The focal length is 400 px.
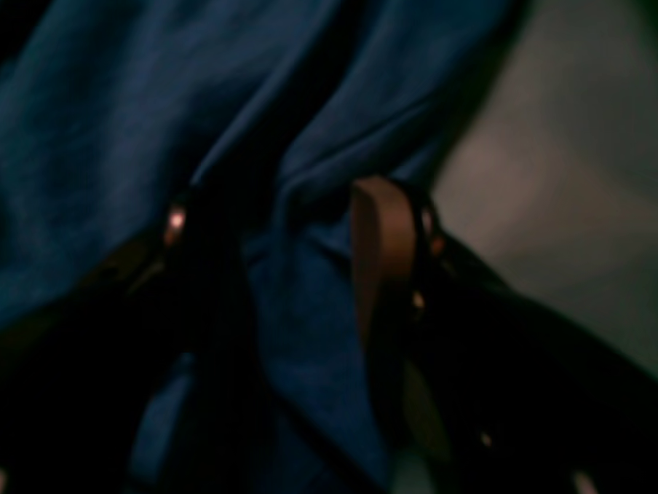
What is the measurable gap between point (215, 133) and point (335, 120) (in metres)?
0.033

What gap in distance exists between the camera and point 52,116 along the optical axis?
0.108 metres

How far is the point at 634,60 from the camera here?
0.393 ft

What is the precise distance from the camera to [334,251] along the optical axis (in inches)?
4.28

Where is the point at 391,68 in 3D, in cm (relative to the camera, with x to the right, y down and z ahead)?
(1.7, -4.9, 10.9)

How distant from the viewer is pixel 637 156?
0.387ft

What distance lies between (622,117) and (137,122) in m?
0.139

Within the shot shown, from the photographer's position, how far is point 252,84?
0.352 ft

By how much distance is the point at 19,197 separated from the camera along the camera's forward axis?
0.345 feet

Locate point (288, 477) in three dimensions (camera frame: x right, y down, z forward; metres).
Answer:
(-0.011, 0.064, 0.109)

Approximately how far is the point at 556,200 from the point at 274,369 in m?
0.093

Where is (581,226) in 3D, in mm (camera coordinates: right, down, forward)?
(71, -6, 117)

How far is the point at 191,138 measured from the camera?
107 millimetres

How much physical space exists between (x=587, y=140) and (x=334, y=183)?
7.5 cm

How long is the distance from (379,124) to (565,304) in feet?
0.239

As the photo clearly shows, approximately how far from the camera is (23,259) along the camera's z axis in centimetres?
10.7

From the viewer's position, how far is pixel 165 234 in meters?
0.086

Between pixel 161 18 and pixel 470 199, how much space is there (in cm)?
10.6
